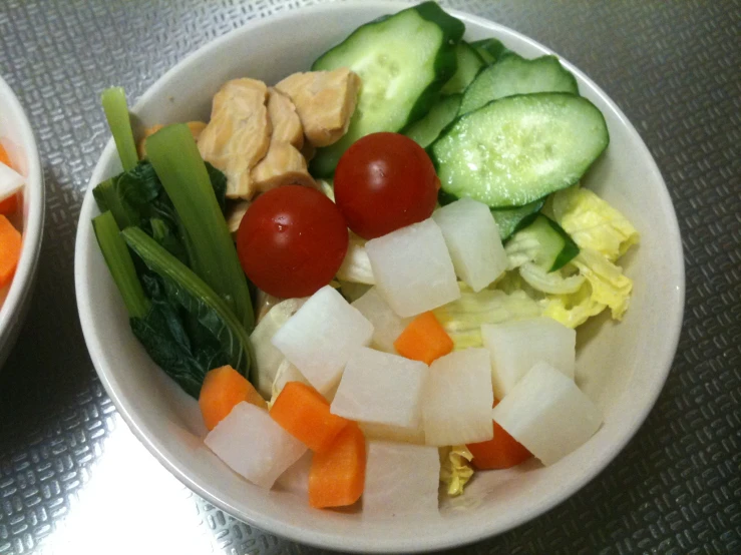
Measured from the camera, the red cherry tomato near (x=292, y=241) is 21.1 centimetres away.
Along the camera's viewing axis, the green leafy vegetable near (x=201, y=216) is 22.0 centimetres out.
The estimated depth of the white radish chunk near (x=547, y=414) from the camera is 20.0 centimetres.
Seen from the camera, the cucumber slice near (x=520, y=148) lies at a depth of 23.0 centimetres.
